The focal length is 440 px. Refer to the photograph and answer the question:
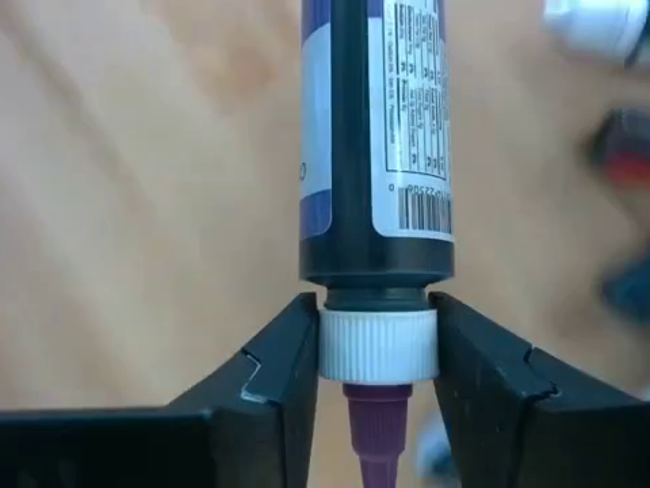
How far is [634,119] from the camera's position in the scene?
11.5 cm

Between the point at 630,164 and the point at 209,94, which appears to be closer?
the point at 630,164

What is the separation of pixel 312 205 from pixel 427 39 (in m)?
0.042

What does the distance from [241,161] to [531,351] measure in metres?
0.120

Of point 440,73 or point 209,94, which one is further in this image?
point 209,94

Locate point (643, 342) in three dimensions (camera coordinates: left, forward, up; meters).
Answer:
(-0.097, 0.130, -0.030)

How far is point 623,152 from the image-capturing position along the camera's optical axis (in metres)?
0.116

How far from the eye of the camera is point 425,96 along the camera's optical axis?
0.089 meters

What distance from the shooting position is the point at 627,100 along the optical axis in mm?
130

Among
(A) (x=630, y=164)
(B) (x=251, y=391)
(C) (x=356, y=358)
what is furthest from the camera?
(A) (x=630, y=164)

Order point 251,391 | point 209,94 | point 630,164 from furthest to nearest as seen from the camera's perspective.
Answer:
1. point 209,94
2. point 630,164
3. point 251,391

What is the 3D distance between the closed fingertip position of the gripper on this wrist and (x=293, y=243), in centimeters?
5.8

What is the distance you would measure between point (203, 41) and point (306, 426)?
142 millimetres

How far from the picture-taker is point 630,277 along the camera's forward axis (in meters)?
0.118

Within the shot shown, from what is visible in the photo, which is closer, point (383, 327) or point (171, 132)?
point (383, 327)

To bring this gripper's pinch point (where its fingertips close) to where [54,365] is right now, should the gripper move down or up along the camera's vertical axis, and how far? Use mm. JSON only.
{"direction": "down", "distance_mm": 31}

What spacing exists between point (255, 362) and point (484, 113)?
111mm

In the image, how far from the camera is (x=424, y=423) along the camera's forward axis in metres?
0.147

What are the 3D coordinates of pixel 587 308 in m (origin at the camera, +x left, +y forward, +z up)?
(-0.082, 0.134, -0.020)

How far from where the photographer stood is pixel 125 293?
0.175 meters

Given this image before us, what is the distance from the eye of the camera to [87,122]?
17.7cm

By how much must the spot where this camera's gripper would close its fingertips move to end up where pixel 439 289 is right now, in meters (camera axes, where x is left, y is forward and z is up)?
(-0.023, 0.037, 0.003)

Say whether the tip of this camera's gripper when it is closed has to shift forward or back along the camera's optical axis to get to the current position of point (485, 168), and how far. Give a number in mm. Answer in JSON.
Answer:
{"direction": "forward", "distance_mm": 32}

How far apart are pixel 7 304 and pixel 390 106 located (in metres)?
0.186

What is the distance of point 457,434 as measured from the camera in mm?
84

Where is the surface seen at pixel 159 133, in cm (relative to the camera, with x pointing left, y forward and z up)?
(6.3, 17.0, 4.2)
